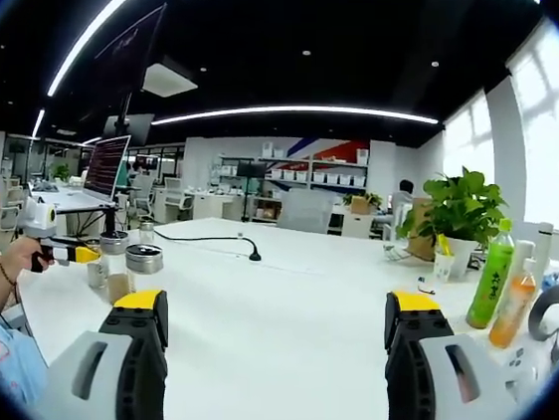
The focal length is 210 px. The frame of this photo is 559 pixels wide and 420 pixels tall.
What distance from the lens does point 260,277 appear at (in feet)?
1.64

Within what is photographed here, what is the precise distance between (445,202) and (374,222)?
260.0cm

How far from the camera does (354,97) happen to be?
3.11 meters

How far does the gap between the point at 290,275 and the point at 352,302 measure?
0.19 meters

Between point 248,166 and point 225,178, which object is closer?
point 248,166

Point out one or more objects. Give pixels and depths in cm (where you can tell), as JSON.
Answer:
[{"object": "small lidded bottle", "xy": [113, 268], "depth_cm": 23.7}, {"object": "round tin", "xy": [144, 258], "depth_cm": 21.8}, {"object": "orange bottle", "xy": [511, 306]}, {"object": "green bottle", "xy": [492, 275]}, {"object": "monitor", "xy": [106, 165], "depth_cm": 57.8}]

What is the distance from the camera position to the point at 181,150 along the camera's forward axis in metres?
5.35

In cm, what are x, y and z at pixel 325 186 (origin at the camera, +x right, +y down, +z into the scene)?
(113.9, -57.1, 507.0)

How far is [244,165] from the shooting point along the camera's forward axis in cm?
409.6

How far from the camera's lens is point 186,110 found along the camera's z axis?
161.27 inches

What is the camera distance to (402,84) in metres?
2.34

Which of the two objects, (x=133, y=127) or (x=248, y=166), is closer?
(x=133, y=127)

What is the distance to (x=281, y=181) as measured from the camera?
5396mm

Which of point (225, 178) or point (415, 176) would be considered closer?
point (415, 176)

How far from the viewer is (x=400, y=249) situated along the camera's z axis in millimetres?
867

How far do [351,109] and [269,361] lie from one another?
3.78 m

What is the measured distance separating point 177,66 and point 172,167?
344.0 cm

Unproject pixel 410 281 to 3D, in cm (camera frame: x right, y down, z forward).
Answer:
(37.3, 20.8, 49.2)
